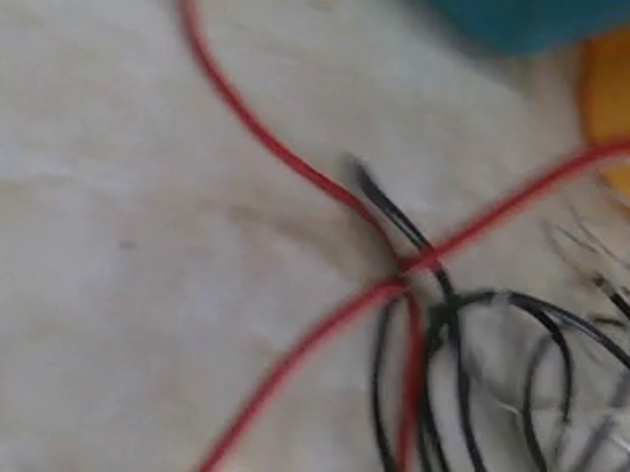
The range from the camera to point (410,184) is 25.9 cm.
The range from the camera to point (101,144) is 19.0 cm.
The distance of point (257,396) from point (548,67) is about 18.9 cm.
From where the picture was taken, point (602,422) is about 30.4 cm away.
